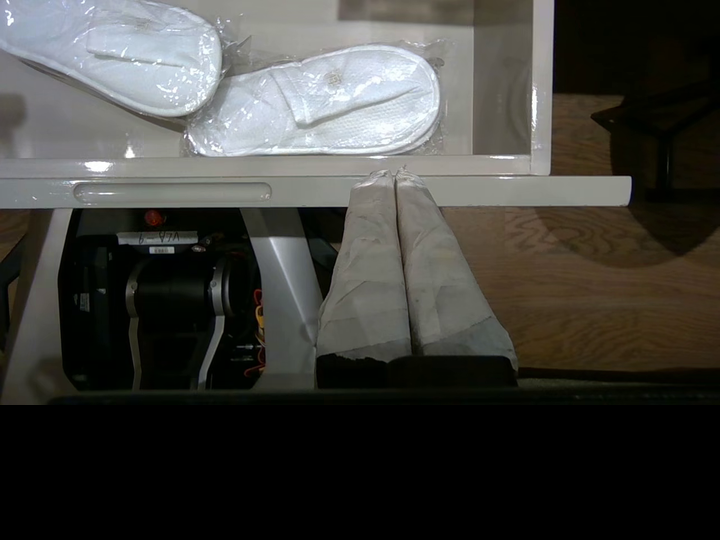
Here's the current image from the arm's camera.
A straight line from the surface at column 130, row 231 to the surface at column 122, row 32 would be 32.7 centimetres long.
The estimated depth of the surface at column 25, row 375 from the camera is 56.0 centimetres.
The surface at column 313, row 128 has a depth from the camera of 36.7 centimetres.
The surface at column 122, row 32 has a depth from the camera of 35.6 centimetres.
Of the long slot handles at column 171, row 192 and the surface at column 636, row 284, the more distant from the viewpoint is the surface at column 636, row 284.
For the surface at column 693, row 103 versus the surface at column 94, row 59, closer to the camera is the surface at column 94, row 59.
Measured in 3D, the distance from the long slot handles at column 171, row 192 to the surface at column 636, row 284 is 96.7 centimetres.
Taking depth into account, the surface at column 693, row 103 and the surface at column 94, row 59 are 109.1 centimetres apart.
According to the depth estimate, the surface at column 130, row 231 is 56.6 centimetres from the camera.
